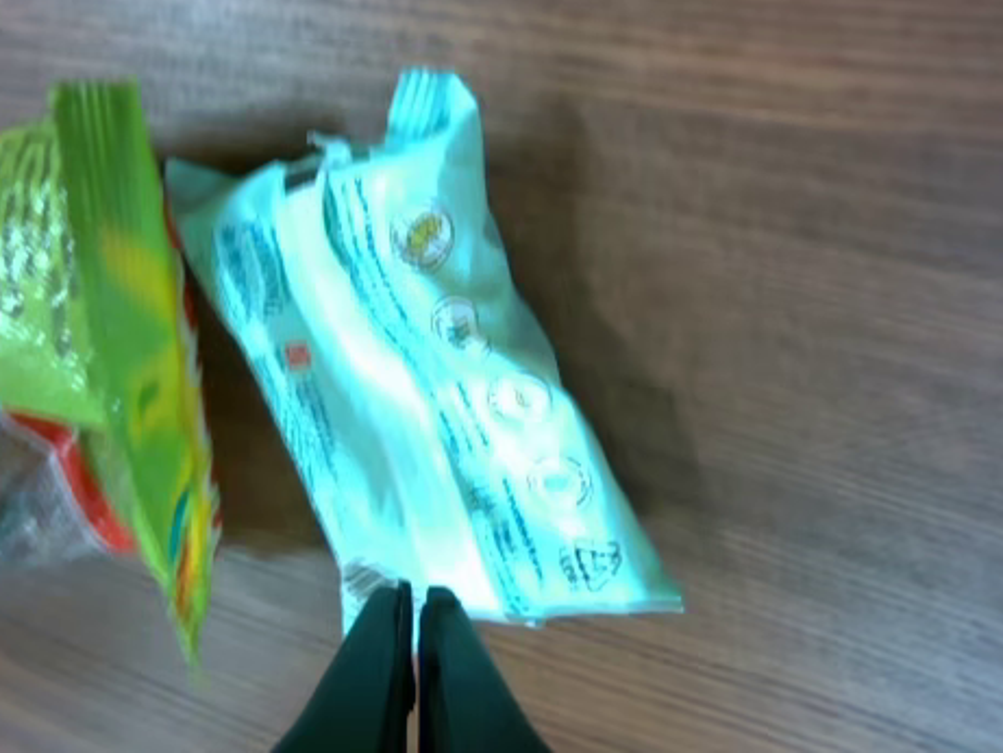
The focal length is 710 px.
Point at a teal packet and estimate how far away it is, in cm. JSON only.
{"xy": [344, 253], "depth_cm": 12.9}
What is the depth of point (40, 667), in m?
0.26
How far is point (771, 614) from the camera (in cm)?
16.0
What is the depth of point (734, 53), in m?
0.13
